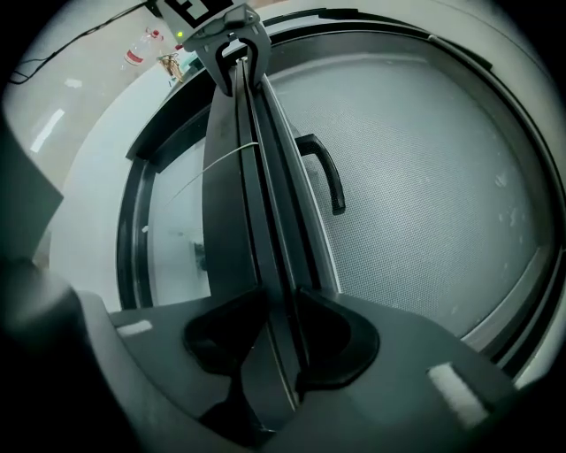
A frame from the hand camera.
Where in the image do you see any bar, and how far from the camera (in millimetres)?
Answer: (251,195), 113mm
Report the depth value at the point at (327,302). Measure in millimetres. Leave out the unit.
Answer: 63
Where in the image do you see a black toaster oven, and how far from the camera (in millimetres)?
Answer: No black toaster oven in view
